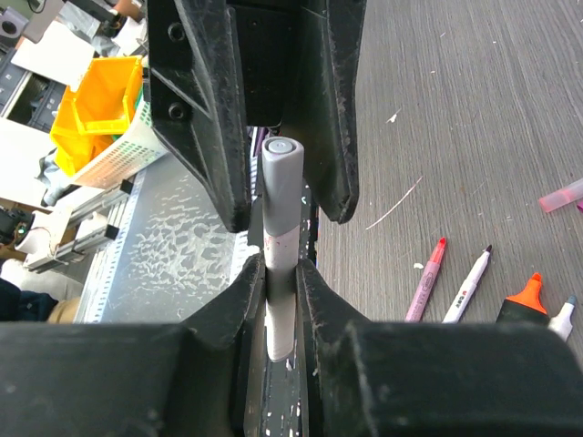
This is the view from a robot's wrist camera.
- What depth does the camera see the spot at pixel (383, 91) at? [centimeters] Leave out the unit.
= 45.5
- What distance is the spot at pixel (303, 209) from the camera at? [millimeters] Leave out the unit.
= 454
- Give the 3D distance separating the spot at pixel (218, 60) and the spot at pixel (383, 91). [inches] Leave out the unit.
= 15.6
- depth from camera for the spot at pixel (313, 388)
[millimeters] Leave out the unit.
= 60
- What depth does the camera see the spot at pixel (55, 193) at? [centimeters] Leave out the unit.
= 121.7
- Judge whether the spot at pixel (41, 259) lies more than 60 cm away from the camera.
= Yes.
